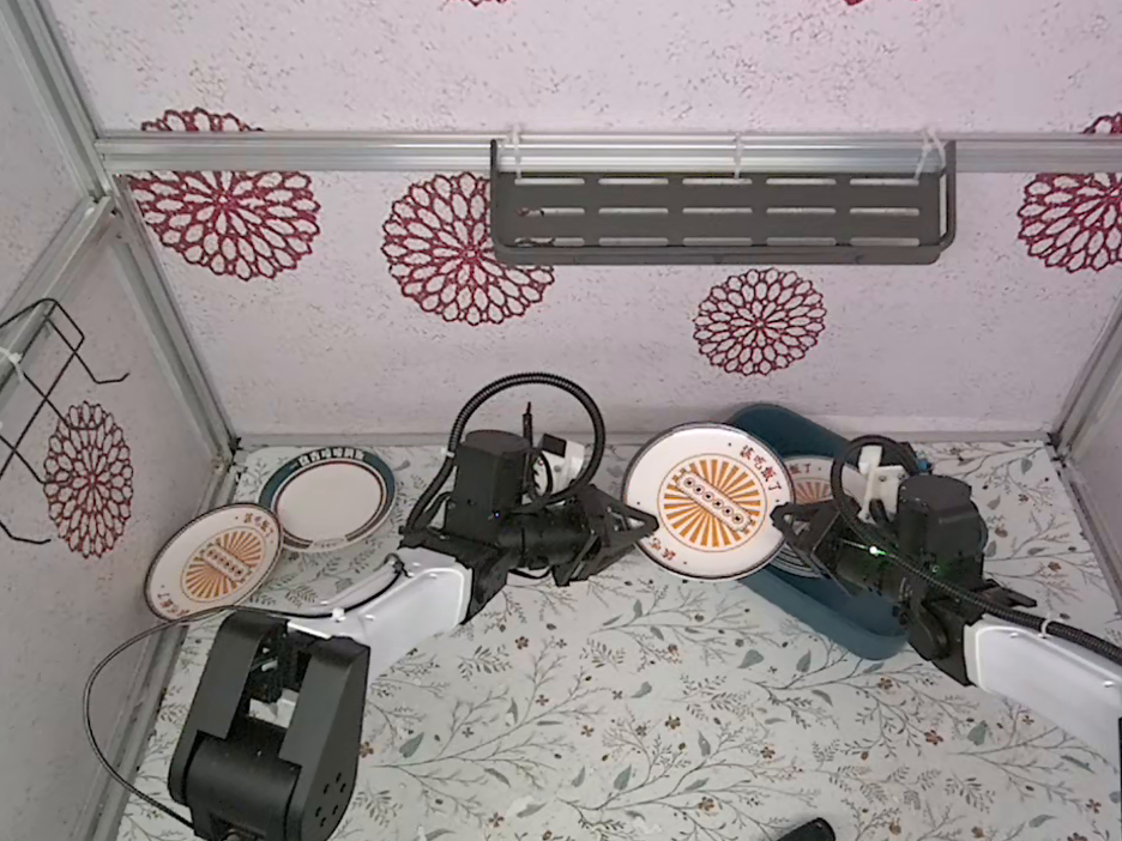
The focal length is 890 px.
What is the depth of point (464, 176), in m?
0.992
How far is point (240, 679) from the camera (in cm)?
53.1
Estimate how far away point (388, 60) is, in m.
0.897
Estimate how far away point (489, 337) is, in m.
1.166
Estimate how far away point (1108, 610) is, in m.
1.076
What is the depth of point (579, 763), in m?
0.939
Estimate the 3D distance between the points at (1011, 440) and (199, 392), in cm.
111.6
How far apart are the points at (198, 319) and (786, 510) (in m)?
0.773
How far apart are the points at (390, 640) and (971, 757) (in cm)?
65.5
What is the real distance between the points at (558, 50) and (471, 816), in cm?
77.3
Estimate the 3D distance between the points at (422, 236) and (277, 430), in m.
0.404
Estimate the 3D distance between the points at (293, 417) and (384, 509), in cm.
23.4
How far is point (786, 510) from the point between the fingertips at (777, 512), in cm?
1.6
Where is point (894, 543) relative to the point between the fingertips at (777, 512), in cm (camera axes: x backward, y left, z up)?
15.7, -7.0, -2.9
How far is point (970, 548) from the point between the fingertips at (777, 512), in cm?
23.0
